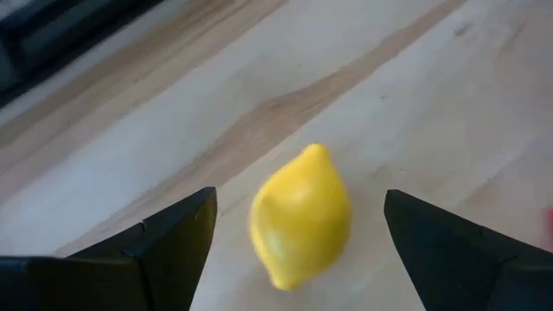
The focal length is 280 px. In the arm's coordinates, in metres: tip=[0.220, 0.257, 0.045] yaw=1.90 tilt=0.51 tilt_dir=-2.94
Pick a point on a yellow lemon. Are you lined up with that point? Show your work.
Yellow lemon: at (300, 212)
Going straight down, the gripper lands at: (303, 206)
Gap right in the image ≈ -0.002 m
Gap up in the image ≈ -0.003 m
Image right, in the arm's axes = (cos(yaw), sin(yaw)) = (cos(1.90), sin(1.90)) = (-0.323, 0.946)
Image up, in the arm's axes = (-sin(yaw), cos(yaw)) = (-0.946, -0.323)
Move = gap right × image right + gap up × image up = -0.002 × (-0.323, 0.946) + (-0.003) × (-0.946, -0.323) = (0.003, -0.001) m
New position = tip + move = (0.220, 0.257) + (0.003, -0.001) = (0.223, 0.256) m
Length of the move = √(0.003² + (-0.001)²) = 0.003 m
Lined up (within 0.02 m)? 0.003 < 0.02, so yes
